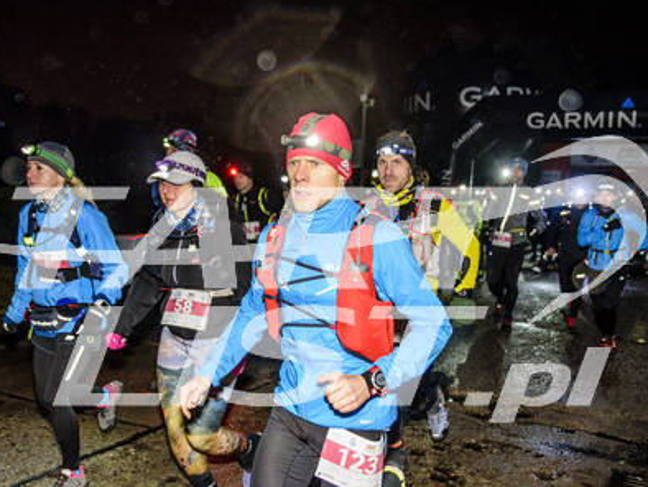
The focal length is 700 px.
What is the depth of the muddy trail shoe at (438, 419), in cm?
402.0
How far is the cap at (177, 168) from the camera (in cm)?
287.0
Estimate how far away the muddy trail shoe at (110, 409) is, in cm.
367.0
